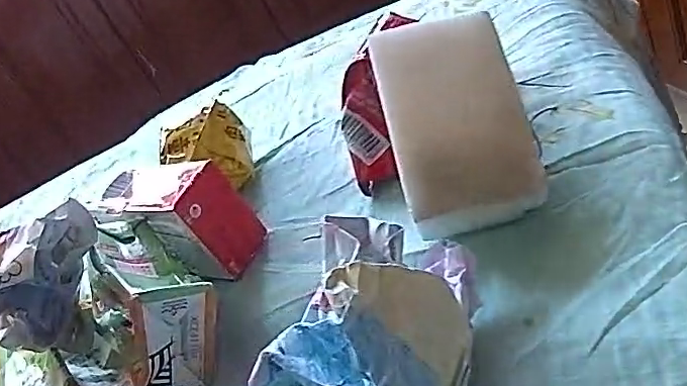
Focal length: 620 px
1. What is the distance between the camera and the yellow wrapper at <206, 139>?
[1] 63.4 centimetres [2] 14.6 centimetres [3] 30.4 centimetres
[3] 30.4 centimetres
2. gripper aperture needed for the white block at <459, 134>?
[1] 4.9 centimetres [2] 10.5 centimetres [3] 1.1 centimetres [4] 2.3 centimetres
[1] 4.9 centimetres
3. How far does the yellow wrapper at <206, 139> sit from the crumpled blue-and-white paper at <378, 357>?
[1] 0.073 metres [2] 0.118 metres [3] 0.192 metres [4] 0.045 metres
[3] 0.192 metres
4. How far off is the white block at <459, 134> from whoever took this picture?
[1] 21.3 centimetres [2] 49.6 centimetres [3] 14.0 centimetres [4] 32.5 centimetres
[1] 21.3 centimetres
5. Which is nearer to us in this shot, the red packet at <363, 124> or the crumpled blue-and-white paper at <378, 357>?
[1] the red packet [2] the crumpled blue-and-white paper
[2] the crumpled blue-and-white paper
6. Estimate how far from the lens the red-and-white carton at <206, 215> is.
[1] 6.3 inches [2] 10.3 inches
[2] 10.3 inches
